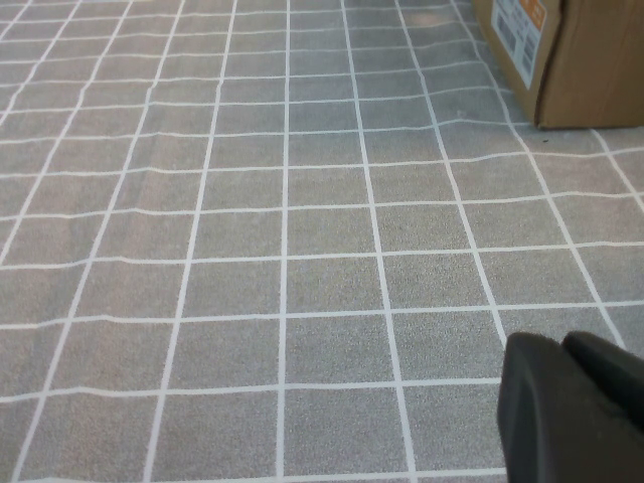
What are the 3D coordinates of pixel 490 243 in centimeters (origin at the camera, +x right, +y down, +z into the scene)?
(8.8, -0.6, 31.3)

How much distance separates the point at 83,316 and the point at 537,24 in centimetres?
30.7

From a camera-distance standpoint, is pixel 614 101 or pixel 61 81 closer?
pixel 614 101

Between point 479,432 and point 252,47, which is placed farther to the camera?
point 252,47

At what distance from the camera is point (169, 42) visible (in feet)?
1.623

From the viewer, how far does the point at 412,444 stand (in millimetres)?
232

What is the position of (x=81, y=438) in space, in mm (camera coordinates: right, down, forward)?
(-92, 71, 238)

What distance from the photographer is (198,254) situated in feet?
1.025

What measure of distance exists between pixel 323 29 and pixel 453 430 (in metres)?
0.374

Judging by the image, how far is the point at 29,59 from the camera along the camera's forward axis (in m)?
0.479

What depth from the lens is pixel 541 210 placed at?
12.99 inches

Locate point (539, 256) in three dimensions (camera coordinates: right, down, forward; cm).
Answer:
(11.0, 0.1, 30.5)

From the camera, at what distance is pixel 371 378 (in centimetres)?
25.4

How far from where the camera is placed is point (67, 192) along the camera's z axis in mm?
353

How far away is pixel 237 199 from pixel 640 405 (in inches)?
11.02

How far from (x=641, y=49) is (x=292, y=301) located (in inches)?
9.71

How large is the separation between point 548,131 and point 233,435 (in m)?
0.273

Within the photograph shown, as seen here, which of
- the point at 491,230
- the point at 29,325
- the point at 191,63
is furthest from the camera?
the point at 191,63

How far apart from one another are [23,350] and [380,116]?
255 mm

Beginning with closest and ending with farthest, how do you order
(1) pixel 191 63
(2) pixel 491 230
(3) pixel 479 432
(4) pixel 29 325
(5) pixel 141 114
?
(3) pixel 479 432 → (4) pixel 29 325 → (2) pixel 491 230 → (5) pixel 141 114 → (1) pixel 191 63

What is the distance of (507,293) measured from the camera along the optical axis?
0.287 metres

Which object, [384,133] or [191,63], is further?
[191,63]

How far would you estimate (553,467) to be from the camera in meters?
0.070
